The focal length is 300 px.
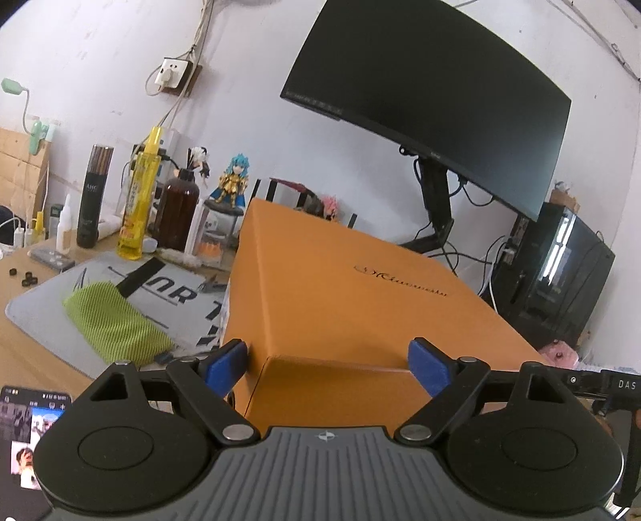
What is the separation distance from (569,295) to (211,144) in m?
1.122

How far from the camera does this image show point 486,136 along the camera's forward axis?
48.2 centimetres

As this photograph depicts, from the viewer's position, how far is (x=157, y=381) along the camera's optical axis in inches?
3.06

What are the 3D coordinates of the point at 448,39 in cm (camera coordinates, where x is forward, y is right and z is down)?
(40.9, 23.1, -44.9)

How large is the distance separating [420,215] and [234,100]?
1.928ft

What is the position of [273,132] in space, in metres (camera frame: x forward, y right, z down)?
(0.692, -0.140, -0.357)

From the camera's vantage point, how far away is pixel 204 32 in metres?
0.570

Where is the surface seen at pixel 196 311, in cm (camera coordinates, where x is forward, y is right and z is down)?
(36.4, -17.3, 5.0)

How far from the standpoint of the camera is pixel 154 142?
0.358 metres

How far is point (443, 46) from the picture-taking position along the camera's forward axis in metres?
0.415

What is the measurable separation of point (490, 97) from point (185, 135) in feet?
2.432

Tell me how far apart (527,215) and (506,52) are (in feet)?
1.202

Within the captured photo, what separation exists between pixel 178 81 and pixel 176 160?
0.729 ft

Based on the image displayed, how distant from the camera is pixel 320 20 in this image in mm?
390

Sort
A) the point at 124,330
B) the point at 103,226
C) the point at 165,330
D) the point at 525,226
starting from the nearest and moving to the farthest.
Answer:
1. the point at 124,330
2. the point at 165,330
3. the point at 103,226
4. the point at 525,226

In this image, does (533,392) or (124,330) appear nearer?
(533,392)

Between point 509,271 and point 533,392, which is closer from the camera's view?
point 533,392

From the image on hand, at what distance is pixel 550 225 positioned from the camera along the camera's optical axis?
0.640m

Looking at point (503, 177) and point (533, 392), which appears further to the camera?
point (503, 177)

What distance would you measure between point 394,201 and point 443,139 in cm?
28.8

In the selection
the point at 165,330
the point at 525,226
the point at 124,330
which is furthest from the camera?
the point at 525,226

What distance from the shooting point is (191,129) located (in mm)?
674

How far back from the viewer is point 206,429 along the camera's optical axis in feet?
0.204
